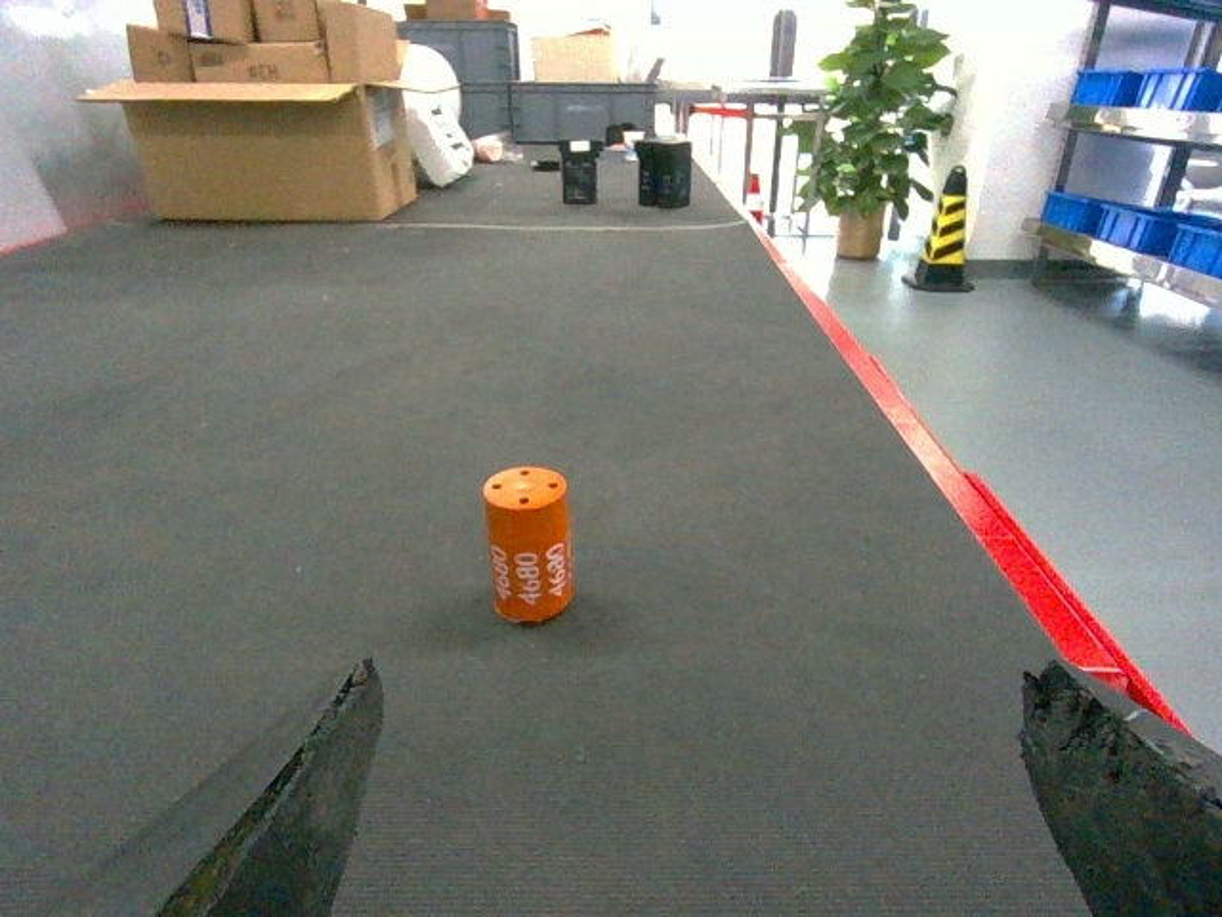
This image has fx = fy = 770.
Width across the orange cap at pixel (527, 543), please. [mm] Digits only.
43
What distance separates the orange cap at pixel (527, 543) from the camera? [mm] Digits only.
398
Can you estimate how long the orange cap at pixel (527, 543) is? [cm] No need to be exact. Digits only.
9
